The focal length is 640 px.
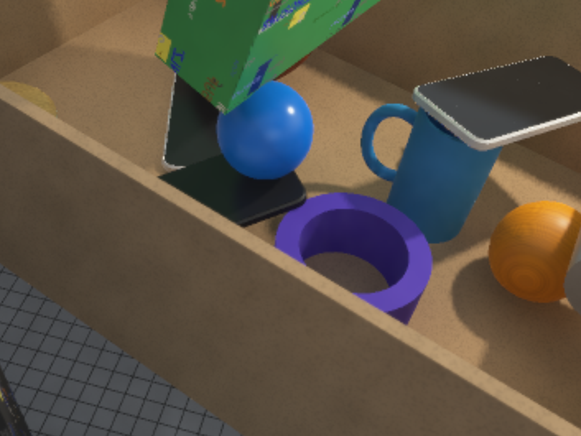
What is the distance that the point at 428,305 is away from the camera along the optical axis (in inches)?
18.65

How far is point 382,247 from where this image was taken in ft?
1.561

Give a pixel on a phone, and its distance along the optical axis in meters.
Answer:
[514, 101], 0.469 meters

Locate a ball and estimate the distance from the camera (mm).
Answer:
(267, 132), 419 mm

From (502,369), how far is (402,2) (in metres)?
0.345

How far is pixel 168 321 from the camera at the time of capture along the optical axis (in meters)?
0.352

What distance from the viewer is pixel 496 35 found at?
1.896ft

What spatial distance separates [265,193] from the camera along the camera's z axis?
1.503 feet

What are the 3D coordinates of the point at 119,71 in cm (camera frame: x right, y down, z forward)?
(-16.3, -13.6, 62.1)

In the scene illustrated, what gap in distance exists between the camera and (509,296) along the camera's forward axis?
48.9 centimetres

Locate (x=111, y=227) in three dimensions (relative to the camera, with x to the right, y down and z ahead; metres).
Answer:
(-0.092, 0.006, 0.327)

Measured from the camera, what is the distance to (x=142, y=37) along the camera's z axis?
2.180ft

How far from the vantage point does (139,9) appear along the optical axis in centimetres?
69.9
